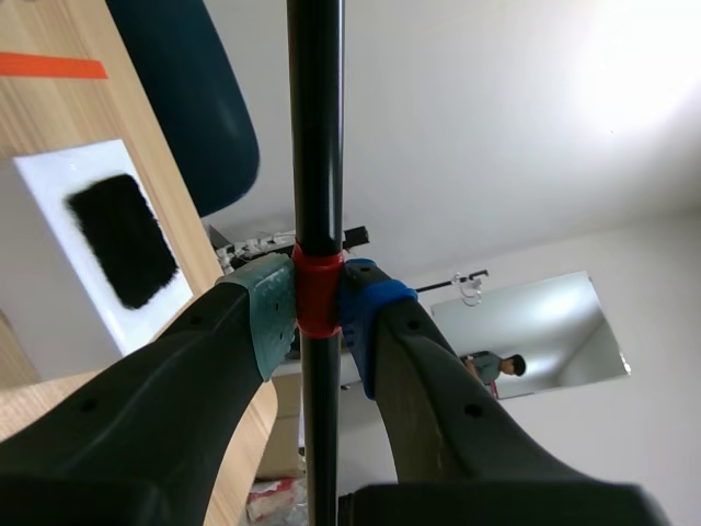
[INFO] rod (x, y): x=315, y=144
